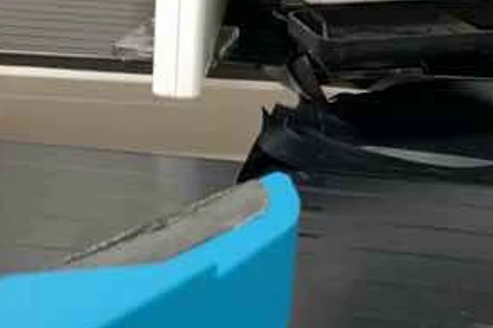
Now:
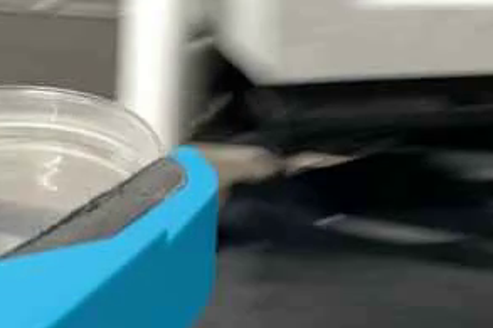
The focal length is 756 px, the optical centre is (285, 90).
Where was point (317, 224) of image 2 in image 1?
[352, 151]
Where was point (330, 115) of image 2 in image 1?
[365, 38]
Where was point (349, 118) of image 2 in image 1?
[384, 42]
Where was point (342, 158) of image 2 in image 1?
[372, 85]
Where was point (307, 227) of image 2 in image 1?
[342, 155]
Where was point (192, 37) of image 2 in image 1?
out of view
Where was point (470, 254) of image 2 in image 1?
out of view
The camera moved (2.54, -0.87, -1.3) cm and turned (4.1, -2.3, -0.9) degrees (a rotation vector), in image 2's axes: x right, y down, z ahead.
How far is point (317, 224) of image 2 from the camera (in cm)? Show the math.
Same point in image 1: (352, 151)
Lens distortion: small
With the camera's turn undone = (352, 151) rotated by (-4.1, 2.3, 0.9) degrees = (382, 208)
Parallax in x = 382 - 317 = 65 px
Pixels from centre = 382 - 285 = 97 px
Depth = (focal length * move right - pixels from centre * move ahead) / parallax = (756 * 2.54 - 97 * (-1.3)) / 65 = (1920.24 - (-126.1)) / 65 = 2046.34 / 65 = 31.5 cm
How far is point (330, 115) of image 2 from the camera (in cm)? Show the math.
Same point in image 1: (365, 38)
Lens distortion: small
With the camera's turn undone = (365, 38) rotated by (-4.1, 2.3, 0.9) degrees = (396, 94)
Parallax in x = 396 - 330 = 66 px
Pixels from centre = 396 - 285 = 111 px
Depth = (focal length * move right - pixels from centre * move ahead) / parallax = (756 * 2.54 - 111 * (-1.3)) / 66 = (1920.24 - (-144.3)) / 66 = 2064.54 / 66 = 31.3 cm
